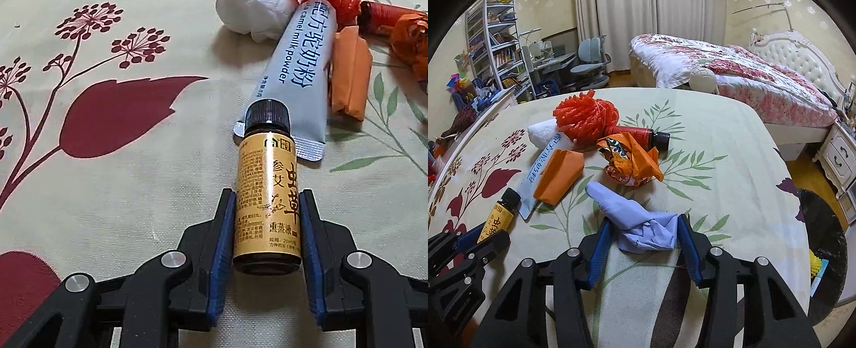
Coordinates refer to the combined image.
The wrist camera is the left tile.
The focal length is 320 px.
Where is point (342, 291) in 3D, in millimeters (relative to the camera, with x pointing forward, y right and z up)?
(71, 30, -30)

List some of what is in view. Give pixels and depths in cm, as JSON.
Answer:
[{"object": "amber bottle", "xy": [268, 201], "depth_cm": 10.7}]

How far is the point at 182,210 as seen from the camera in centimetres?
13.4

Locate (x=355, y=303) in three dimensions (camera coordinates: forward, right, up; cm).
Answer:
(6.7, 3.2, -3.2)

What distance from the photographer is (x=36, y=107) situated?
0.560 ft

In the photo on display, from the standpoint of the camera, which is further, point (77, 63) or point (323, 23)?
point (77, 63)

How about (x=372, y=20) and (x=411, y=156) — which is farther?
(x=372, y=20)

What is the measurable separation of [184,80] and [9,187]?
11.4 centimetres

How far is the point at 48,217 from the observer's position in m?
0.135

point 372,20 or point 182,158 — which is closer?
point 182,158

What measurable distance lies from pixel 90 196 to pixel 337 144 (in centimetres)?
11.9

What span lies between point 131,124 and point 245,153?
0.225ft

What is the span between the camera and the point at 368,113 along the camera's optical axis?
155mm

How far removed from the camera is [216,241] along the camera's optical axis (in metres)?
0.093

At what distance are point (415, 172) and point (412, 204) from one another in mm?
19

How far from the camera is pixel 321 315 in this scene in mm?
67

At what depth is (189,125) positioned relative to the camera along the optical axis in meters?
0.157

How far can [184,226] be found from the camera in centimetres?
13.0
